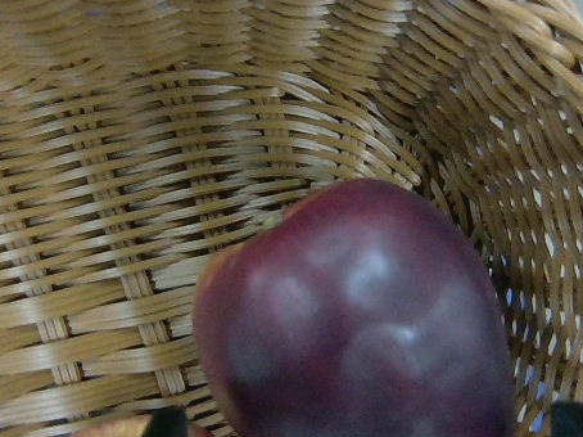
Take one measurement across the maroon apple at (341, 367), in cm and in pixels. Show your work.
Real size ~ 8.1 cm
Edge pixels: (222, 411), (500, 309)
Size in pixels = sqrt((500 - 222)**2 + (411 - 309)**2) = 296 px
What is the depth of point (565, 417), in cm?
13.6
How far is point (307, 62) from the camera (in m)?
0.201
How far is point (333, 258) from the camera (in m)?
0.142
